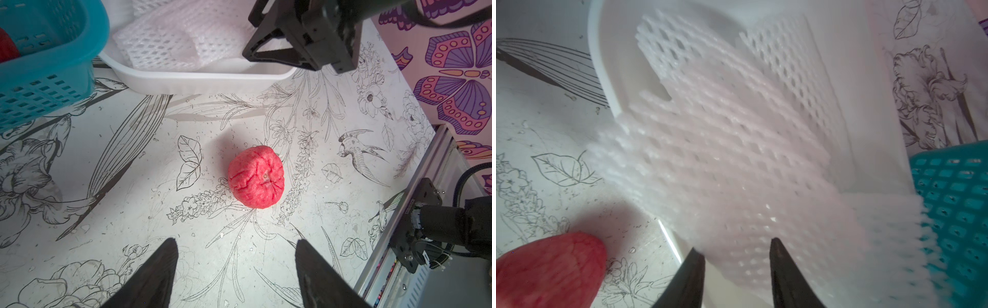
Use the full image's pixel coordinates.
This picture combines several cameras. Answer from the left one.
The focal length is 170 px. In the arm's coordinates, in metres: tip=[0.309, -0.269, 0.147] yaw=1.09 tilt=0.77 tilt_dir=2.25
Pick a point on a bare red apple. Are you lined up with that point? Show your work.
Bare red apple: at (255, 176)
Going straight down, the gripper lands at: (200, 218)
Gap right in the picture ≈ 0.048 m
Gap up in the picture ≈ 0.044 m
Picture right, in the arm's axes = (cos(yaw), sin(yaw)) = (cos(1.09), sin(1.09)) = (0.462, 0.887)
Picture up, in the arm's axes = (-sin(yaw), cos(yaw)) = (-0.887, 0.462)
Move = gap right * picture right + gap up * picture up = 0.048 * (0.462, 0.887) + 0.044 * (-0.887, 0.462) = (-0.017, 0.063) m
Target = tip + move = (0.309, -0.269) + (-0.017, 0.063) = (0.292, -0.206) m
Length of the move = sqrt((-0.017)^2 + 0.063^2) = 0.065 m
Lined up (within 0.02 m)? 0.065 >= 0.02, so no
